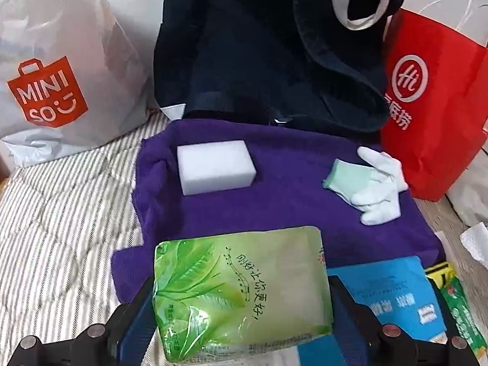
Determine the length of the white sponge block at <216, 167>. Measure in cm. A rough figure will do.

8 cm, roughly.

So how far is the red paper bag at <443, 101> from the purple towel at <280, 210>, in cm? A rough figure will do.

28 cm or so.

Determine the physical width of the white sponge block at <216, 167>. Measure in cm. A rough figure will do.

6 cm, roughly.

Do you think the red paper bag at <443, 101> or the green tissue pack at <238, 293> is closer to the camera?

It's the green tissue pack.

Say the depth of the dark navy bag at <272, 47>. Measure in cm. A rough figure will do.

Roughly 33 cm.

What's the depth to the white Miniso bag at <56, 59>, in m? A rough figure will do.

The depth is 0.17 m.

